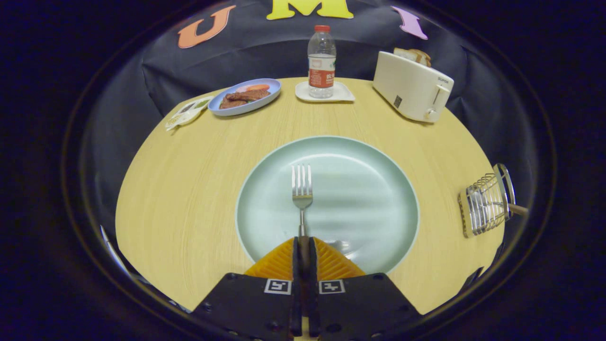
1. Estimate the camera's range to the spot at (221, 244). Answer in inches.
5.5 in
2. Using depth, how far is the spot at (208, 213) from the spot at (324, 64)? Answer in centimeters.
36.7 cm
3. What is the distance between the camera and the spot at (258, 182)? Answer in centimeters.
16.9 cm
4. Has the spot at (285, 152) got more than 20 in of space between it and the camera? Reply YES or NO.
NO
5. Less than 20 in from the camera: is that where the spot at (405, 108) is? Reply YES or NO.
YES
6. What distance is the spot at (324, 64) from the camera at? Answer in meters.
0.233 m
